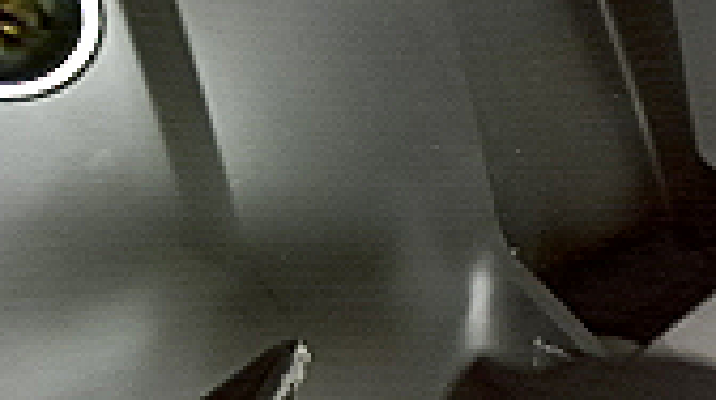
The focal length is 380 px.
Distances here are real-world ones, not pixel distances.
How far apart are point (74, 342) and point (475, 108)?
222 mm

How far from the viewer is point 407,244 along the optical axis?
0.572 ft

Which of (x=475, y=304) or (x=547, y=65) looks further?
(x=547, y=65)

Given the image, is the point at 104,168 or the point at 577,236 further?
the point at 577,236

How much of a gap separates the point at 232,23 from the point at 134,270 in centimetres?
9.8

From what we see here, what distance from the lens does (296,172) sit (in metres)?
0.154

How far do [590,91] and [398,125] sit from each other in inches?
7.08

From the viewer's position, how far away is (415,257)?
0.575 ft

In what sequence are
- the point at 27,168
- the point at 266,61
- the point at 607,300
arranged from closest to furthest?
the point at 27,168 → the point at 266,61 → the point at 607,300

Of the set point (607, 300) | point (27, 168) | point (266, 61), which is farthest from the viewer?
point (607, 300)

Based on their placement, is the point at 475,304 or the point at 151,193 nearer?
the point at 151,193

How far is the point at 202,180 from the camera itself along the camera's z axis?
13.8cm

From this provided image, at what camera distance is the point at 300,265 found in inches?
6.09

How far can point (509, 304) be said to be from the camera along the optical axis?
17.9cm

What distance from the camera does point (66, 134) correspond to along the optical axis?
11.8 centimetres

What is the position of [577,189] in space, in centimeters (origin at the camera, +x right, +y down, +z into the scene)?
(15.1, -1.4, 25.6)

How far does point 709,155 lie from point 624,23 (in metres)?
0.113

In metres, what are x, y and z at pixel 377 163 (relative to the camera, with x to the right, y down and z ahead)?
(0.011, -0.021, 0.169)

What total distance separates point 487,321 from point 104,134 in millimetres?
174

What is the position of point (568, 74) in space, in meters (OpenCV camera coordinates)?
(0.150, -0.095, 0.264)

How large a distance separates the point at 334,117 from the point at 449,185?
66mm

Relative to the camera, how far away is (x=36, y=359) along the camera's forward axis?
12.0 cm

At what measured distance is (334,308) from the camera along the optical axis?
16.0 centimetres
